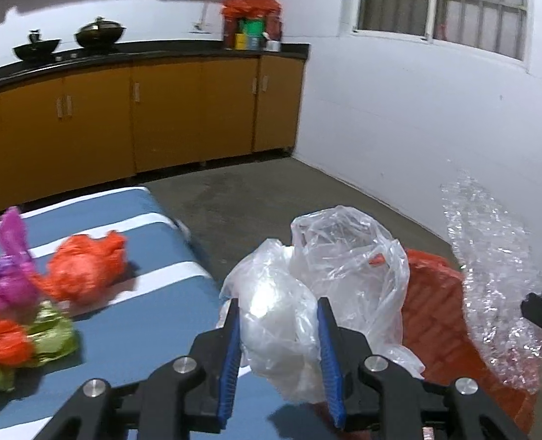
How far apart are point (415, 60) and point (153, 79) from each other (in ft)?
4.54

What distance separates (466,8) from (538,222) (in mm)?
1187

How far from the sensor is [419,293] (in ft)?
1.22

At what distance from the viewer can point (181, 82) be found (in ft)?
5.03

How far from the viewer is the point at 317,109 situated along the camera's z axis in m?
1.95

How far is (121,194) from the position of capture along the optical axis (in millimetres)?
475

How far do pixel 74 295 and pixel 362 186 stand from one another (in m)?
1.76

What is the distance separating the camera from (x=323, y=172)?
2.06 metres

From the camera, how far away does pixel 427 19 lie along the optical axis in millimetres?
1299

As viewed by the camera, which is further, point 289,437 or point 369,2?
point 369,2

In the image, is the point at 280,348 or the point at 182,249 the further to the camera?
the point at 182,249

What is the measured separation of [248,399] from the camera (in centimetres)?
19.3

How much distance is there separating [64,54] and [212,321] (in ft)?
5.97

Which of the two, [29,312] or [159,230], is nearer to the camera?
[29,312]

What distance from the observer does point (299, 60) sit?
188.5cm

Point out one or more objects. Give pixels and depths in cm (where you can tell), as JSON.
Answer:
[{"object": "clear plastic bag", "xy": [332, 277]}, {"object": "red bin", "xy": [445, 327], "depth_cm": 35.2}, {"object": "blue striped table", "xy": [134, 356], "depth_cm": 21.5}, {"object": "bubble wrap", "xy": [490, 267], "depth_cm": 16.0}]

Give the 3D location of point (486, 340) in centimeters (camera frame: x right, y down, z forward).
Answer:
(12.9, 7.0, 13.7)

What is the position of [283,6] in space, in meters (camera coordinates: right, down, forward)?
(0.084, -1.663, 1.935)
